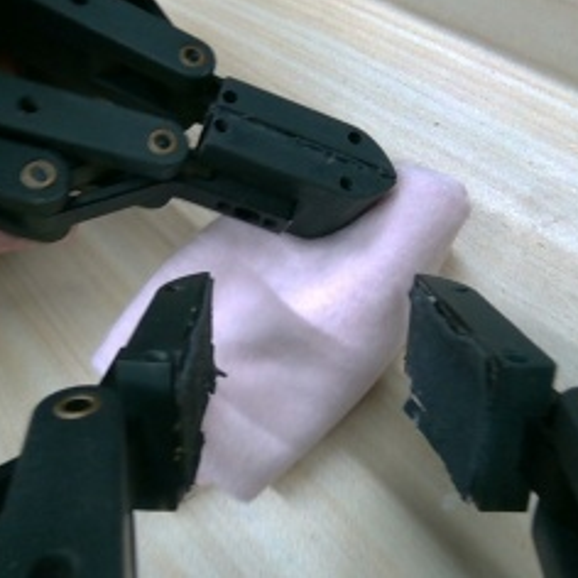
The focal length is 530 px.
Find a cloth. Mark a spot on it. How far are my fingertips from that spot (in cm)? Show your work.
Where the fingertips would meet: pixel (308, 314), depth ≈ 11.2 cm
Cloth: pixel (307, 292), depth ≈ 11.3 cm
Ahead = object depth − fingertip depth = 11.3 − 11.2 = 0.1 cm
Right of the fingertips ≈ 0.0 cm
Down from the fingertips ≈ -0.5 cm
Total distance = √(ahead² + right² + down²) = √(0.1² + 0.0² + (-0.5)²) = 0.5 cm
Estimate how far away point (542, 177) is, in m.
0.13
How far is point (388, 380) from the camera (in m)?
0.13
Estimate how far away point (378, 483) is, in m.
0.12
